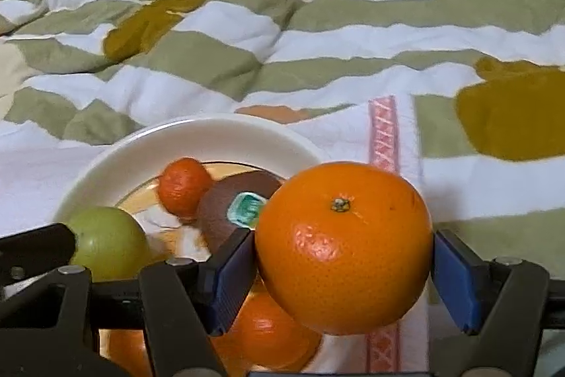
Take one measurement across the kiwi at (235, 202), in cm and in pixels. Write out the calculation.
Physical size: about 4.9 cm
Opposite edges: (199, 227), (274, 176)
Size in pixels = sqrt((274 - 199)^2 + (227 - 176)^2) = 91 px
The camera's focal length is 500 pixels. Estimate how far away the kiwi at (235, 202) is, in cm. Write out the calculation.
Distance from the camera = focal length * physical size / size in pixels = 500 * 4.9 / 91 = 26.9 cm
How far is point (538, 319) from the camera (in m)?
0.07
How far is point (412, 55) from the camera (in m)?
0.60
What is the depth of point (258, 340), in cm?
20.8
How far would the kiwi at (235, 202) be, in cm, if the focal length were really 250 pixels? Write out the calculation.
Distance from the camera = focal length * physical size / size in pixels = 250 * 4.9 / 91 = 13.5 cm
